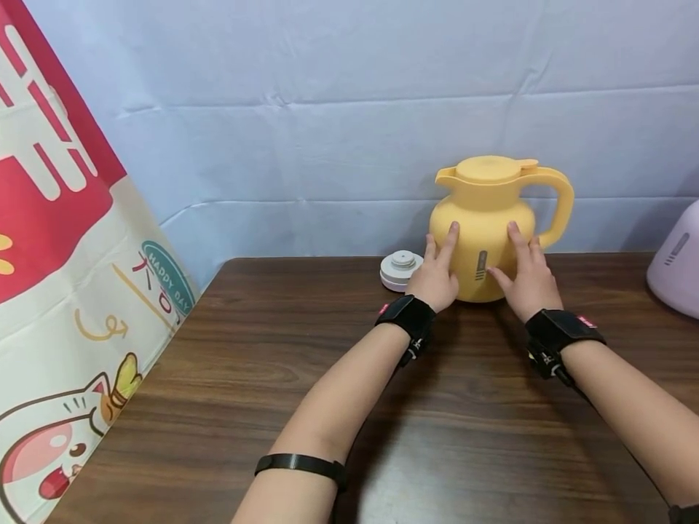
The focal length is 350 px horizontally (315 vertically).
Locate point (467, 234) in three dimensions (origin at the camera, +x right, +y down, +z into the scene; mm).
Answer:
(177, -46, 521)

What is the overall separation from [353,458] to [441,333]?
9.76 inches

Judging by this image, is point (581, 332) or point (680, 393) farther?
point (680, 393)

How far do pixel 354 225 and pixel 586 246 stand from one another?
17.89 inches

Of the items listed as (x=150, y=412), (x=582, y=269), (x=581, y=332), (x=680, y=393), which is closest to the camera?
(x=581, y=332)

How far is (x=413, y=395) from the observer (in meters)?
0.494

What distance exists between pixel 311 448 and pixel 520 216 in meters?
0.427

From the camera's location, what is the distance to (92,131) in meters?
0.516

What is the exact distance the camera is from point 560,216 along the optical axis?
51.7 cm

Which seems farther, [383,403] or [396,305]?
[383,403]

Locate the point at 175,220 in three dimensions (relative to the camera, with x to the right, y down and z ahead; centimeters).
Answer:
(-36.2, -9.6, 71.8)

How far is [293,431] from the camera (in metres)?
0.318

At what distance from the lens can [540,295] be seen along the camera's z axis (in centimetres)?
44.6

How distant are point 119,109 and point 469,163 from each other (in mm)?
565

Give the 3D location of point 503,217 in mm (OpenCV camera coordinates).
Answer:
(221, -71, 500)

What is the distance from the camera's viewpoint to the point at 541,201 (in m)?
0.616

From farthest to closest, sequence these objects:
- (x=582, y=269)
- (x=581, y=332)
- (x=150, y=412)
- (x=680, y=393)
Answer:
1. (x=582, y=269)
2. (x=150, y=412)
3. (x=680, y=393)
4. (x=581, y=332)

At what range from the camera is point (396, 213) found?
67.5 cm

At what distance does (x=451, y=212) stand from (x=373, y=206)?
0.577 ft

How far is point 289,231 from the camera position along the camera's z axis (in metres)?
0.750

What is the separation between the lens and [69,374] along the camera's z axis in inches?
18.21

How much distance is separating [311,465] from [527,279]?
1.174ft
